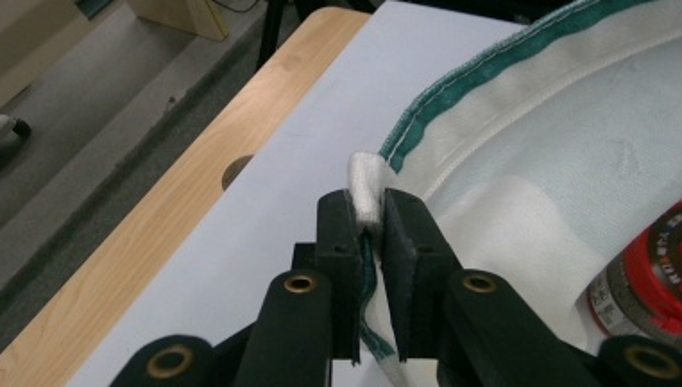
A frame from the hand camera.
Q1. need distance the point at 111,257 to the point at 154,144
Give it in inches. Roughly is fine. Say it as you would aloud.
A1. Forty-one inches

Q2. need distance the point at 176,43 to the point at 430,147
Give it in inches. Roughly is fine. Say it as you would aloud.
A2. Sixty-six inches

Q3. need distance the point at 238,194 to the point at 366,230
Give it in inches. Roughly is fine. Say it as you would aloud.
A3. Ten inches

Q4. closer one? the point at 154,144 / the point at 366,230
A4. The point at 366,230

